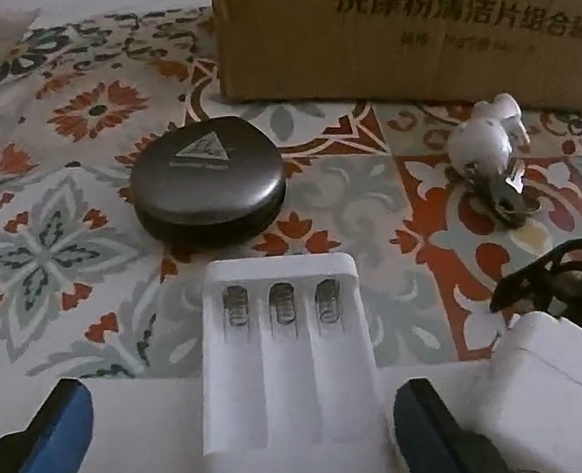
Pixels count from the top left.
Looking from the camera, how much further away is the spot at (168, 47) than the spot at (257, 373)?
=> ~148 mm.
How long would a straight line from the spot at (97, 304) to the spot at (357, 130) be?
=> ~137 mm.
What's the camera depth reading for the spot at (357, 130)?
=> ~221 mm.
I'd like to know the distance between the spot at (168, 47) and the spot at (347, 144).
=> ~142 mm.
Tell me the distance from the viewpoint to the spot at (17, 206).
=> ~183 mm.
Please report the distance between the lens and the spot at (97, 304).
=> ~152 mm.
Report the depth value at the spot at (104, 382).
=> ~133 mm.
